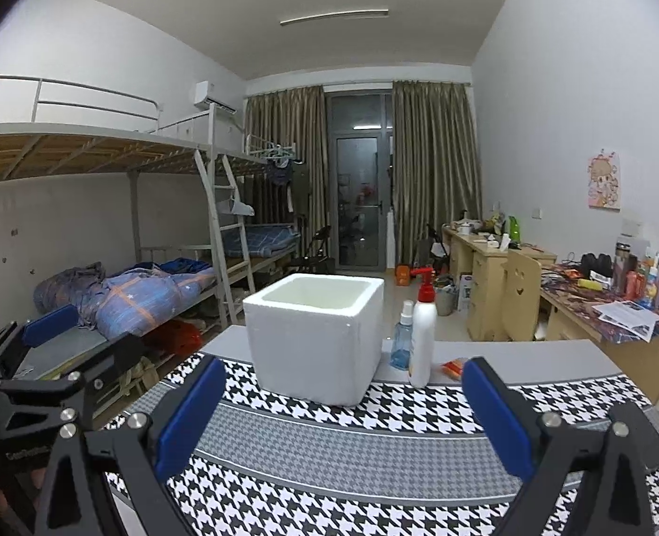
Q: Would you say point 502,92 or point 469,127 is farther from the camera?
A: point 469,127
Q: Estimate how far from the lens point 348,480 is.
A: 0.3 meters
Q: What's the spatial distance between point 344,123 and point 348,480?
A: 4.2 meters
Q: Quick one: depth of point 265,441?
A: 0.3 meters
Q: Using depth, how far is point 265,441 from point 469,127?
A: 4.1 meters
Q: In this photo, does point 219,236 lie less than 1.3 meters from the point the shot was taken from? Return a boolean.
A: false
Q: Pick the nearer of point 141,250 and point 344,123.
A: point 141,250
